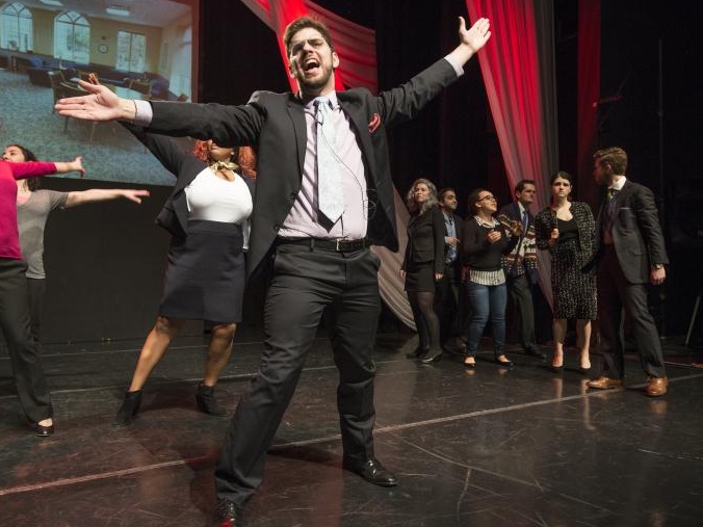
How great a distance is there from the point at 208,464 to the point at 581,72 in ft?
17.1

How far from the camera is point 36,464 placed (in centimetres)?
232

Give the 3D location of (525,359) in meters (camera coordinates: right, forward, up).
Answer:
(1.47, 5.22, -0.81)

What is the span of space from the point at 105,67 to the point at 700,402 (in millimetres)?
5282

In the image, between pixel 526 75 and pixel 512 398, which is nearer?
pixel 512 398

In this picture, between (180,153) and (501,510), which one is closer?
(501,510)

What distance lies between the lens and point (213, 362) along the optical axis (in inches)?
122

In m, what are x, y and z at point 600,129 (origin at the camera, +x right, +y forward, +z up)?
(2.30, 5.74, 1.24)

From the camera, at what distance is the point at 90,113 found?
5.31 feet

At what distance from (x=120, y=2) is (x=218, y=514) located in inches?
200

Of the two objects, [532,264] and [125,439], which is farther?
[532,264]

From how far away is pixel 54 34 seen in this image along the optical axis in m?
5.16

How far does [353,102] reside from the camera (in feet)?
6.65

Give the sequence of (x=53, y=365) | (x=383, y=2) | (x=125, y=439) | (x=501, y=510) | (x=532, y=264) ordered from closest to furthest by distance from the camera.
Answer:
(x=501, y=510), (x=125, y=439), (x=53, y=365), (x=532, y=264), (x=383, y=2)

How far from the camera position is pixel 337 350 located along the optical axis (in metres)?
2.10

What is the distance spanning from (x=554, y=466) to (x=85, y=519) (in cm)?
174

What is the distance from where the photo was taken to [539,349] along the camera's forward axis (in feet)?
18.9

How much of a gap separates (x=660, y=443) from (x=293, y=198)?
210 cm

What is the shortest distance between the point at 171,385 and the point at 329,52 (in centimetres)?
258

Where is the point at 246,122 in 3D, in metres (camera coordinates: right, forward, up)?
(-0.32, 1.88, 0.44)

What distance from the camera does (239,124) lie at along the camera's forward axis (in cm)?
187

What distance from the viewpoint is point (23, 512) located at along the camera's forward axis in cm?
186

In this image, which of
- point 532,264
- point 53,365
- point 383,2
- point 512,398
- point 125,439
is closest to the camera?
point 125,439
